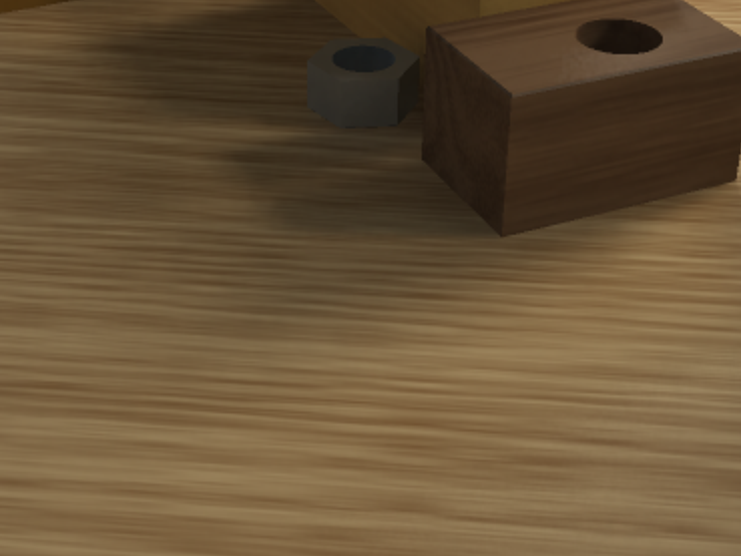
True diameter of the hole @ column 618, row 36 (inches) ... 0.8
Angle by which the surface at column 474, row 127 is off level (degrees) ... 90
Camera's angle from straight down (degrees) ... 57
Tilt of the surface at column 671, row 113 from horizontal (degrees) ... 90
